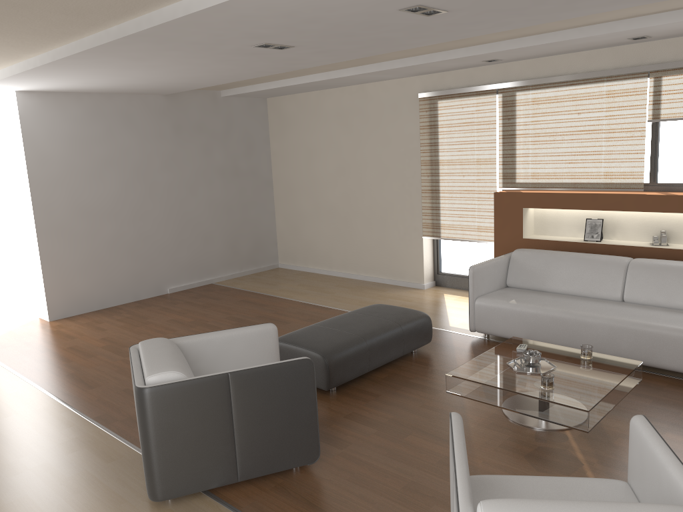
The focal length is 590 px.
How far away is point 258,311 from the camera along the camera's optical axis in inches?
259

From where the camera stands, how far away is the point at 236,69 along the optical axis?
549 cm

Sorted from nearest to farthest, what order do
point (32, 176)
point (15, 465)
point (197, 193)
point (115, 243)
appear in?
point (15, 465) → point (32, 176) → point (115, 243) → point (197, 193)

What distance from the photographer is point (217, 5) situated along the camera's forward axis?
3.07 m

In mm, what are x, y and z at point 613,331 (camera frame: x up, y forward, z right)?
(-562, 4430, 2041)

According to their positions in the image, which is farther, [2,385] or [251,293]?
[251,293]

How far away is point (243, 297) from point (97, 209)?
1994mm

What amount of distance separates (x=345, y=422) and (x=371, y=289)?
11.7ft

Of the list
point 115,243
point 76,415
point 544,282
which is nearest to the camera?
point 76,415

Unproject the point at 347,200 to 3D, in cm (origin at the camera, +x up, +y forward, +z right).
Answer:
(74, 784, 8)

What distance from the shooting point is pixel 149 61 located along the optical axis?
4.77 meters

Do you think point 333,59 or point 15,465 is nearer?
point 15,465

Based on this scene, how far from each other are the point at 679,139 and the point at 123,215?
5.98 metres

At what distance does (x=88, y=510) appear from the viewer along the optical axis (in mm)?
3014

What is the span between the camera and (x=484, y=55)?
543cm

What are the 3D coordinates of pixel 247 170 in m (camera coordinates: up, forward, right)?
(1.23, 8.46, -1.34)

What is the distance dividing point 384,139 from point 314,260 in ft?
7.00

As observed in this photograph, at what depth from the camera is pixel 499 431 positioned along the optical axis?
3.61m

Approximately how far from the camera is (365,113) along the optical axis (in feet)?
24.2

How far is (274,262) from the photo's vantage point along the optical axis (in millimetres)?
8973

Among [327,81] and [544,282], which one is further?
[327,81]

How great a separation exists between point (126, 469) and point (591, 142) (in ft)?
15.7

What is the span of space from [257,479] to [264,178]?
6.00 meters
